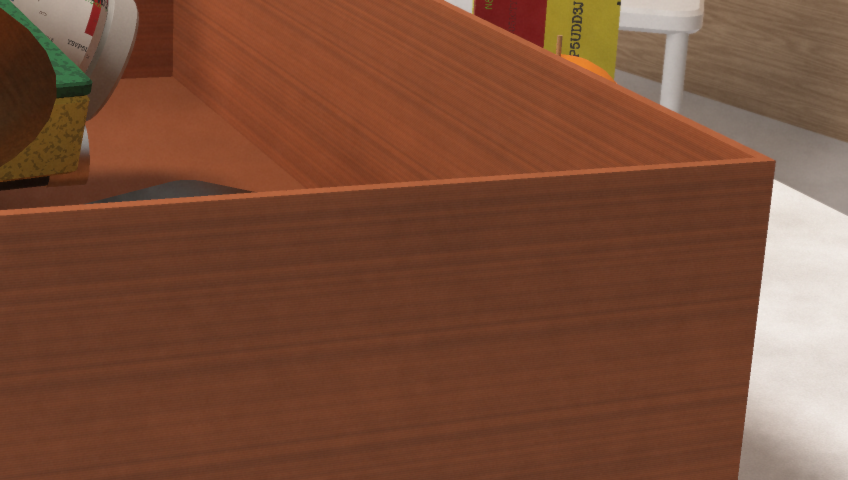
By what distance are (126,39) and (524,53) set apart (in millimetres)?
220

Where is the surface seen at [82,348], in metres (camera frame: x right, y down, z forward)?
(-0.084, 0.027, 0.447)

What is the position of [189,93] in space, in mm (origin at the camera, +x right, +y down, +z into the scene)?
(-132, -83, 1028)

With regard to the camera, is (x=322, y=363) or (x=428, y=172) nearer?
(x=322, y=363)

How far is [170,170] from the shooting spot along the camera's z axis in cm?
88.1

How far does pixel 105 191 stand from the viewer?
843 millimetres

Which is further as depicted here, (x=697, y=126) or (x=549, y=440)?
(x=697, y=126)

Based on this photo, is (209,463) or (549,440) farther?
(549,440)

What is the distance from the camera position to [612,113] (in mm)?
588

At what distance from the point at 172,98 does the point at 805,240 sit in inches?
14.54

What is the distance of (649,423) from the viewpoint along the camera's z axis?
52.4 centimetres

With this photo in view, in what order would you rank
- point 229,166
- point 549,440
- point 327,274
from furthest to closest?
point 229,166, point 549,440, point 327,274

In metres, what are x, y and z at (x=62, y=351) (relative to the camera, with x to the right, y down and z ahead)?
(-0.088, 0.027, 0.445)

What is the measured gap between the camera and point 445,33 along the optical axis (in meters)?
0.704

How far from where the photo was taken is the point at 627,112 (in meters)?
0.579

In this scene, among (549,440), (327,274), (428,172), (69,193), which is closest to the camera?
(327,274)

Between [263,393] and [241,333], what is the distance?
1.8 cm

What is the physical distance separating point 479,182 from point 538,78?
16.5cm

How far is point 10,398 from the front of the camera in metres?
0.444

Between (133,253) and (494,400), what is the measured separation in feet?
0.373

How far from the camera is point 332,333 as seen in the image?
474 mm

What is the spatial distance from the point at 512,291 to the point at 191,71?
0.568 metres

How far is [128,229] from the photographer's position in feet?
1.450
